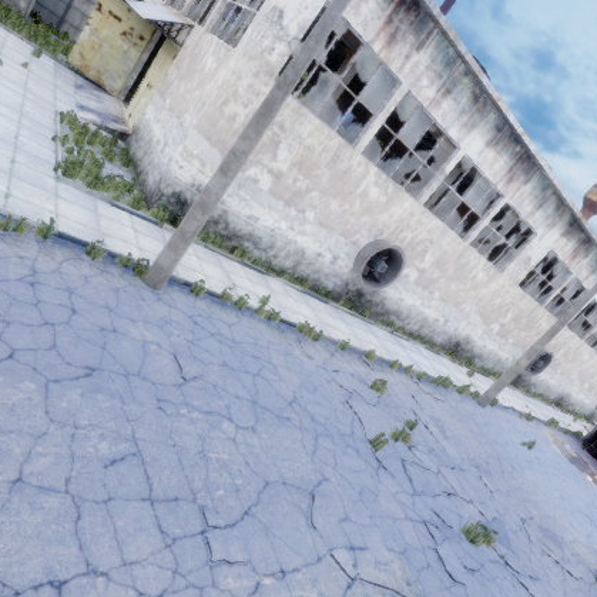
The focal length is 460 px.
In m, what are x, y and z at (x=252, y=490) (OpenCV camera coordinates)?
(-0.71, 3.08, 7.40)

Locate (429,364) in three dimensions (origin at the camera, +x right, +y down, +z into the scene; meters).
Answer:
(6.30, 3.11, 21.48)

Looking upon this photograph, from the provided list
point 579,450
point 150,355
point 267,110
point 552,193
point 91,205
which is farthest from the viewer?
point 579,450

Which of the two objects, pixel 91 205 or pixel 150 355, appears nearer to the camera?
pixel 150 355

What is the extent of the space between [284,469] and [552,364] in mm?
30521

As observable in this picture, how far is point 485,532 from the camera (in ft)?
33.9

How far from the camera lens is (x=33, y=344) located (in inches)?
278

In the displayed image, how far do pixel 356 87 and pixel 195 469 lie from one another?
109 ft

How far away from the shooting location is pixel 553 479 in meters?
18.9

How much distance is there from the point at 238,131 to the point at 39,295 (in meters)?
8.15

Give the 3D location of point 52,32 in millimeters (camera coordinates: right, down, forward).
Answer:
(-14512, -15807, 27616)

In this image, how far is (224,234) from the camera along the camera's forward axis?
1579cm

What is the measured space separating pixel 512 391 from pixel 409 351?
43.3ft

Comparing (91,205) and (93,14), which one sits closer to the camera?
(91,205)

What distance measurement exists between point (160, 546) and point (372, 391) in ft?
30.0

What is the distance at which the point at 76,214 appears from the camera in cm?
1127

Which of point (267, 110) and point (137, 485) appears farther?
point (267, 110)

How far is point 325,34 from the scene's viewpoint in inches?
349

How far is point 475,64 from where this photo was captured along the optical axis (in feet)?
49.5

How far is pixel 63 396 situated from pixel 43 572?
2.45 m

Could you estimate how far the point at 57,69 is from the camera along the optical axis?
21.9 m

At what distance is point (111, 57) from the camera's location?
73.4 feet

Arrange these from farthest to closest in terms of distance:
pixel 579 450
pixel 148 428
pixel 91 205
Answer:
pixel 579 450, pixel 91 205, pixel 148 428
